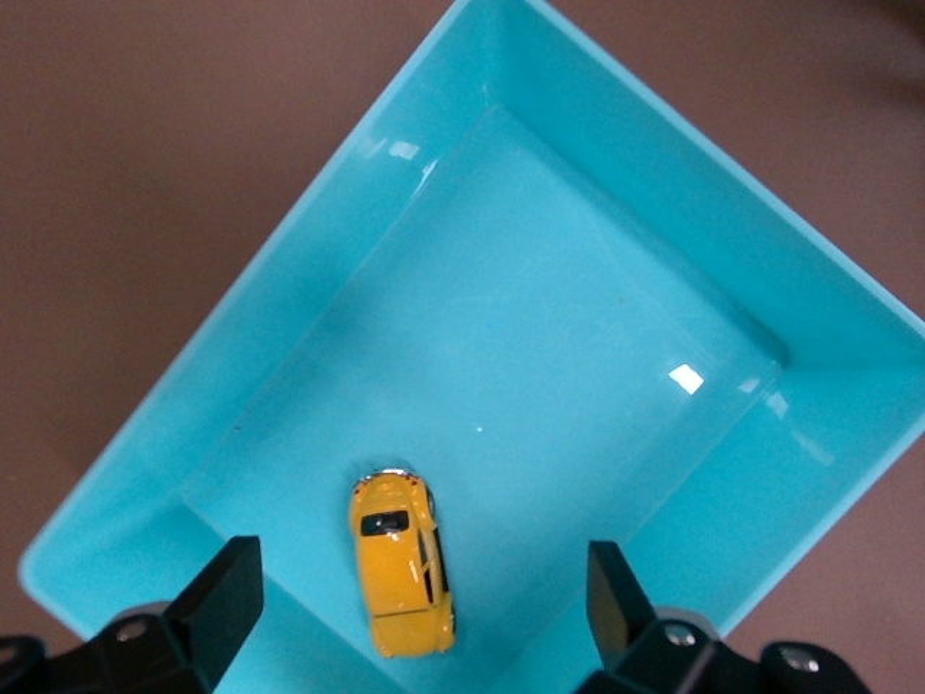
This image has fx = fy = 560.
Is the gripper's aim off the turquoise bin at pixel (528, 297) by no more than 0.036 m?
No.
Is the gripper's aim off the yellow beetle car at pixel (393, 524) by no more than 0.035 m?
No.
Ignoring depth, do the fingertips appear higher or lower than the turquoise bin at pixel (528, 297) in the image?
Lower.
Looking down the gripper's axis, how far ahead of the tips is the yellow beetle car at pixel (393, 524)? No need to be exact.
~5 in.
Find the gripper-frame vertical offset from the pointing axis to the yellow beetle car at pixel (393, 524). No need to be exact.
2 in down.
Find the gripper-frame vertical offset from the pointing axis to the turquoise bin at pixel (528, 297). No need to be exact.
3 in up.
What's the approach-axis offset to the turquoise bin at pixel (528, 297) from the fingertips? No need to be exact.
~6 in.
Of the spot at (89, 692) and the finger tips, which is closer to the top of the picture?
The finger tips.
